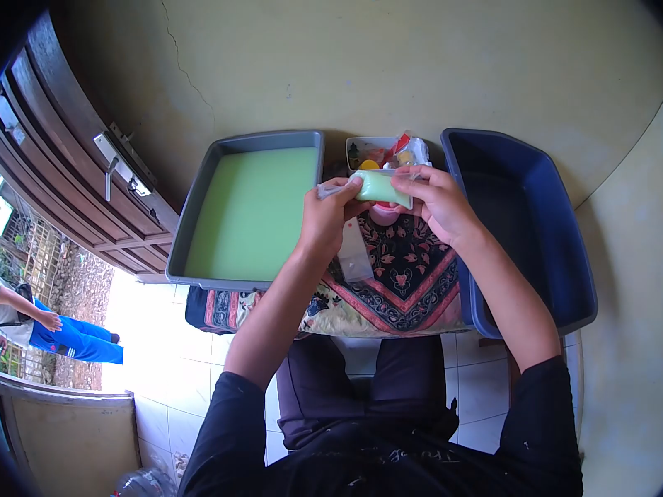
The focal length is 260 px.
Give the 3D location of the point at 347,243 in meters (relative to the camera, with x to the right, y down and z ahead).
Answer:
(0.035, -0.012, 0.545)

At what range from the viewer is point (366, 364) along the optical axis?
993 mm

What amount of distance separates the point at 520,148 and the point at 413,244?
0.425m

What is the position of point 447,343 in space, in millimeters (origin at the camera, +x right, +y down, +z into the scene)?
(559, 459, 1073)

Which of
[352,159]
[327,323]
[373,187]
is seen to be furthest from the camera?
[352,159]

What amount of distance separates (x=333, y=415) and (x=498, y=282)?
17.56 inches

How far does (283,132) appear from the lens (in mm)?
564

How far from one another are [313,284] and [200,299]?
340 millimetres

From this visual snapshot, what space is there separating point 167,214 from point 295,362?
0.586 metres

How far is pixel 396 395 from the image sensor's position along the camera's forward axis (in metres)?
0.534

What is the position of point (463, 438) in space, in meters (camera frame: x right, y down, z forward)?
(0.636, 0.933, 0.855)

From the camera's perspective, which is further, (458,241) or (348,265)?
(348,265)

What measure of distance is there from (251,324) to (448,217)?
0.964ft

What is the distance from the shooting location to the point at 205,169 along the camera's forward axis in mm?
545

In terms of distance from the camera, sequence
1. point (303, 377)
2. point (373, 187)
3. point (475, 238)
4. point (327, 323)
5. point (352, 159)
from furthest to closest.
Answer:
point (352, 159), point (303, 377), point (327, 323), point (373, 187), point (475, 238)

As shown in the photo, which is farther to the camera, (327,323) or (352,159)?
(352,159)

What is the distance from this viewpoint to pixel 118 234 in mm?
765

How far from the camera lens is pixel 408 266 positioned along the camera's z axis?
0.537 meters

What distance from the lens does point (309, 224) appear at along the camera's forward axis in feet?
1.075

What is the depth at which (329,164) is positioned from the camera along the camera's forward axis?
0.666 meters

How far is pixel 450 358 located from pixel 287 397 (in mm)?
842

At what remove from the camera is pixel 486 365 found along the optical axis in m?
1.035

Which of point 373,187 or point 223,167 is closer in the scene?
point 373,187
